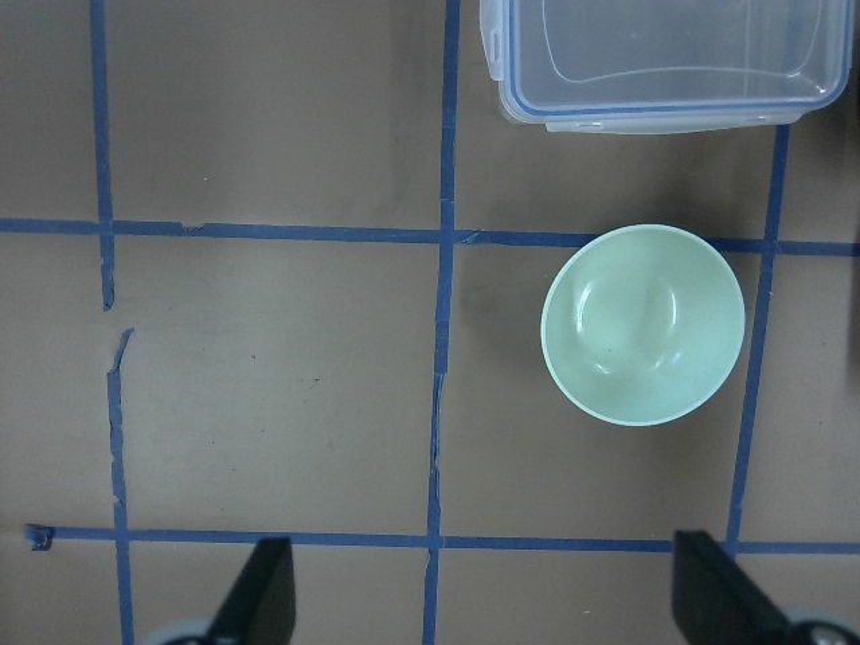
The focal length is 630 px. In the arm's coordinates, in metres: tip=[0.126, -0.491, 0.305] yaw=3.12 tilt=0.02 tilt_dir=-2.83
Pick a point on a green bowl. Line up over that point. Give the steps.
Green bowl: pixel (642, 319)
Spot straight below the gripper: (444, 355)
Offset right in the image ≈ 0.147 m
Offset up in the image ≈ 0.025 m
Image right, in the arm's axes = (cos(yaw), sin(yaw)) = (cos(3.12), sin(3.12)) = (-1.000, 0.022)
Image up, in the arm's axes = (-sin(yaw), cos(yaw)) = (-0.022, -1.000)
Move = offset right × image right + offset up × image up = 0.147 × (-1.000, 0.022) + 0.025 × (-0.022, -1.000) = (-0.148, -0.022) m
Target = tip + move = (0.126, -0.491) + (-0.148, -0.022) = (-0.022, -0.513) m
Distance to move = √((-0.148)² + (-0.022)²) = 0.150 m
Already lined up (within 0.02 m)? 0.150 ≥ 0.02, so no
